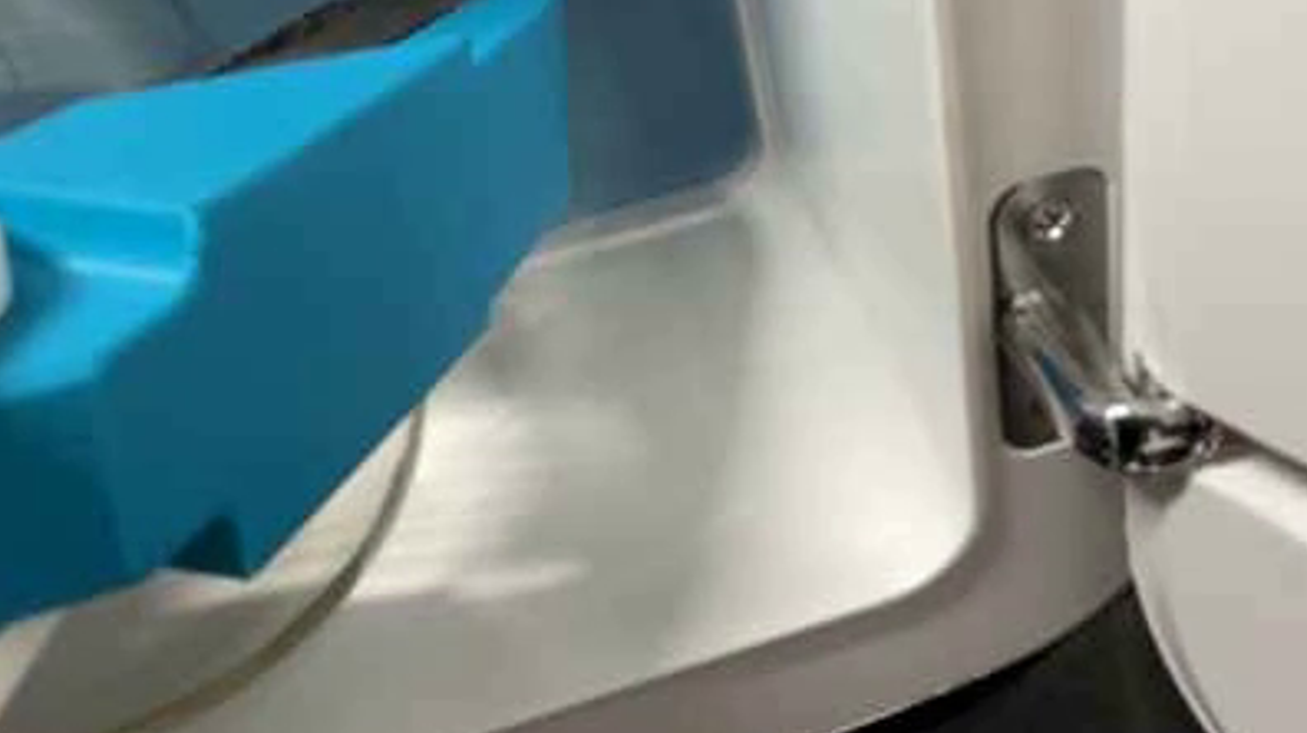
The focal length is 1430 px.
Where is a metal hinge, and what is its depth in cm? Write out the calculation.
Pixel: (1090, 397)
Edges: (1004, 198), (1133, 473)
Apparent span = √((1133 − 1004)² + (473 − 198)²) = 304 px
True span ≈ 2.8 cm
Depth = focal length × true span / apparent span = 1430 × 2.8 / 304 = 13.2 cm
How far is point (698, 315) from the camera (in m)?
0.205
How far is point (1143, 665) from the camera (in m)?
0.173
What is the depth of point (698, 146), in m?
0.227
